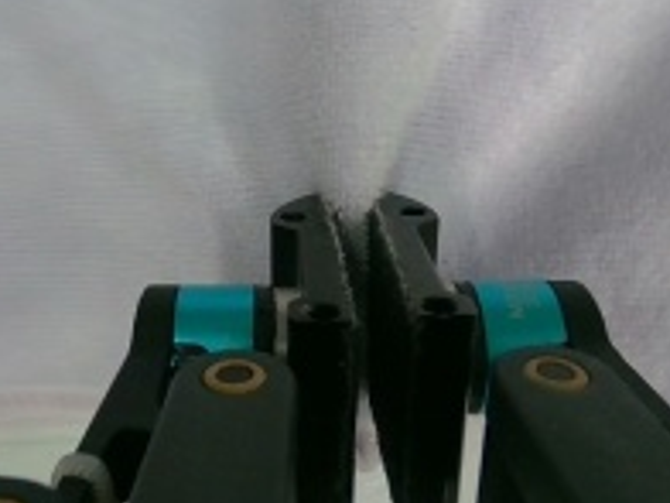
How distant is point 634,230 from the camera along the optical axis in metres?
0.131

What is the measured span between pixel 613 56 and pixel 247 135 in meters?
0.062

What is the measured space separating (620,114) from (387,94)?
0.039 metres

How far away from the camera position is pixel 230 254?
11.8cm

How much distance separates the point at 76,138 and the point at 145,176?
0.013m

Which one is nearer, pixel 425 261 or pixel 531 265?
pixel 425 261

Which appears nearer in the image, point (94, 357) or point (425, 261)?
point (425, 261)

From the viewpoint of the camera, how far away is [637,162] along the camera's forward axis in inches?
5.05

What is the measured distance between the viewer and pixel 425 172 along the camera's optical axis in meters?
0.120

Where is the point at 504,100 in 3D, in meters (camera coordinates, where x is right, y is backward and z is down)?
(0.028, -0.126, -0.025)

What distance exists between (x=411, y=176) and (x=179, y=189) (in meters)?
0.039

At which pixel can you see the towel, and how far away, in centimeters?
[401, 8], 12.2 centimeters

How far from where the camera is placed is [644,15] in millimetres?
125

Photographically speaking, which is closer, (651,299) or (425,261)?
(425,261)

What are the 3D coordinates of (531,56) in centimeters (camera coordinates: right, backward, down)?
(3.2, -12.6, -3.2)

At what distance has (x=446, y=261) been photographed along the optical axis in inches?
4.38

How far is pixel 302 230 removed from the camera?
0.311 feet

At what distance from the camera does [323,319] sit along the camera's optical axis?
0.260 ft
